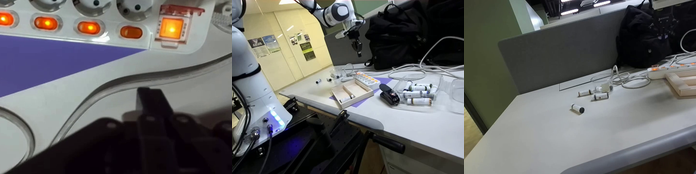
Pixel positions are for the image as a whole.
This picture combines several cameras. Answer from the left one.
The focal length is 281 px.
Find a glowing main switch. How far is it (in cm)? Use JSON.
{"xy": [171, 28], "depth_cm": 27.3}
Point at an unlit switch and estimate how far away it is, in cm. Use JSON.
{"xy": [131, 31], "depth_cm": 27.8}
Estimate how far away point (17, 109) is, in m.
0.35
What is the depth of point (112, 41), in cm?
28.3
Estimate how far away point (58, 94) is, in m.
0.34
